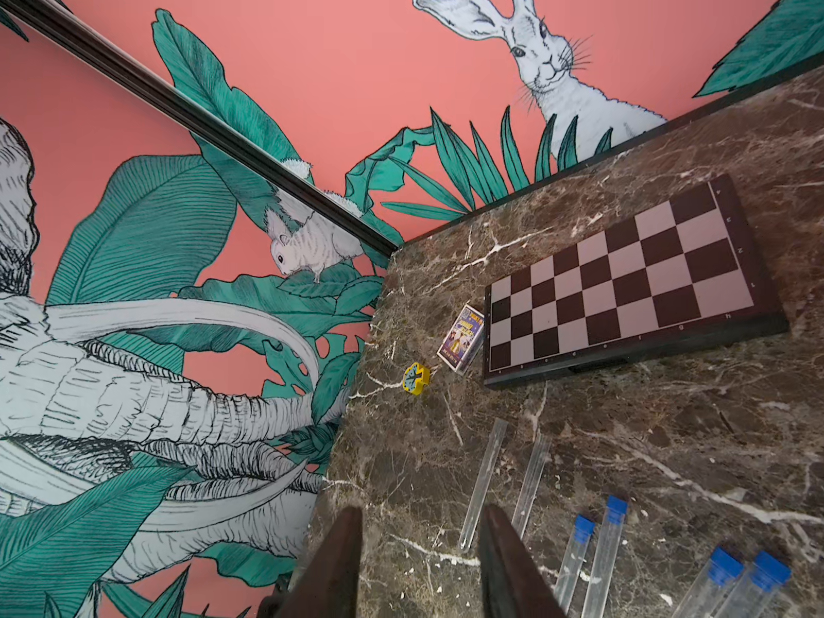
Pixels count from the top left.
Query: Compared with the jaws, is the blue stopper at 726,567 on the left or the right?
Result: right
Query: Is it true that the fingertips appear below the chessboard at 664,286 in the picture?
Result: yes
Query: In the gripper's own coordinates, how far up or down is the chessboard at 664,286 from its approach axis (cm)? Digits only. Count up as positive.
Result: -3.1
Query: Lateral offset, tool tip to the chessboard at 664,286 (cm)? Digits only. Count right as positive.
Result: +22.7
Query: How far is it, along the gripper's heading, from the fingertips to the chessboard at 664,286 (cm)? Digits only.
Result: 23.8
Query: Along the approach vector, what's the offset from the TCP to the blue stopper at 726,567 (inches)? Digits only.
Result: 3.2
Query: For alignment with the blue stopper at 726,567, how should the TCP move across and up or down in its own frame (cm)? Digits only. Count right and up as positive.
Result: [+21.3, -16.3]
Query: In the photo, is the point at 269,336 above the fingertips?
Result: yes
